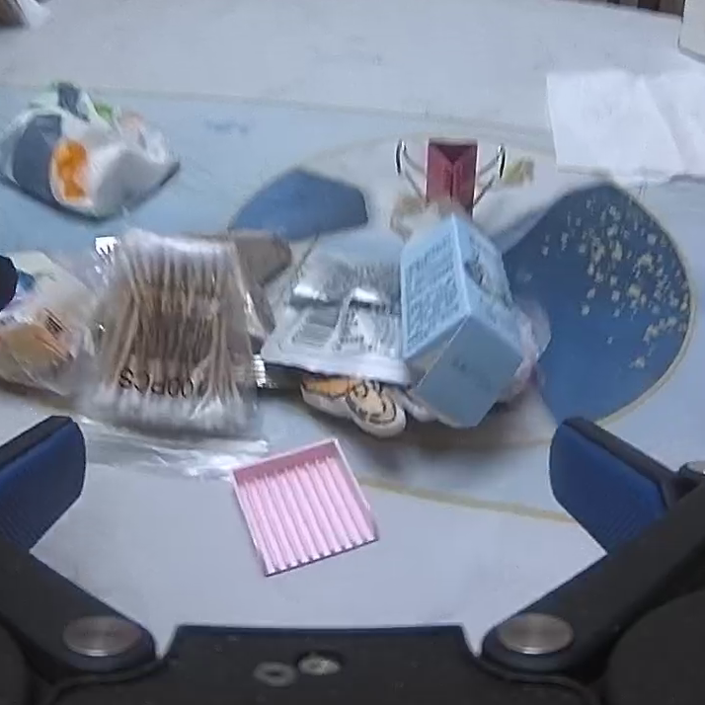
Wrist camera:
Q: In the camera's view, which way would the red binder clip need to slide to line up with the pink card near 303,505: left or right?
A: left
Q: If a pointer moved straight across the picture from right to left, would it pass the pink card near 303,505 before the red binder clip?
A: no
